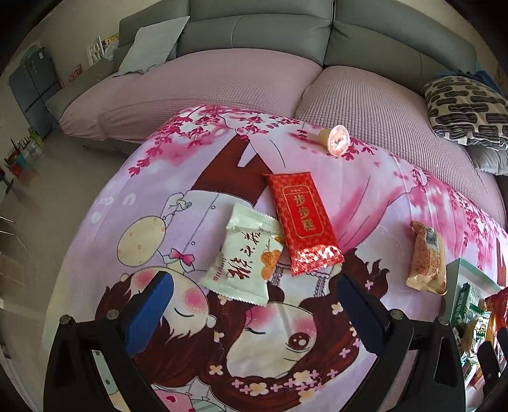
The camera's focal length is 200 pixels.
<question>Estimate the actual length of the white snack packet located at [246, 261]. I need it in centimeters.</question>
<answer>Roughly 8.8 centimeters at its longest.</answer>
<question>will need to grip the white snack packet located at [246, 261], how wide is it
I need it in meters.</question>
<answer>About 0.052 meters, judging by the image.</answer>
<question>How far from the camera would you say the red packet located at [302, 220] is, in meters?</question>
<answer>0.193 meters.</answer>
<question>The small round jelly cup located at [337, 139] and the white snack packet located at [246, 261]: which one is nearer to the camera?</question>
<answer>The nearer one is the white snack packet.</answer>
